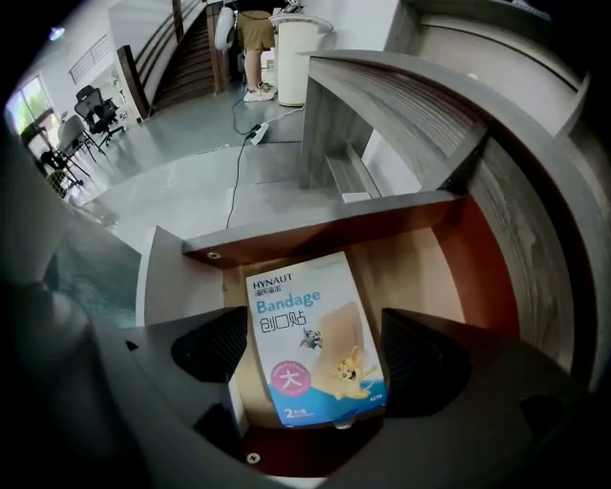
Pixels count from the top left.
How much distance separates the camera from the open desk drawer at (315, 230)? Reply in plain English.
Depth: 4.0 in.
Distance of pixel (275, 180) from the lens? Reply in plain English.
That's 36.4 in.
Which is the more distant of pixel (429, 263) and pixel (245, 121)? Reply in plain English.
Pixel (245, 121) is the farther one.
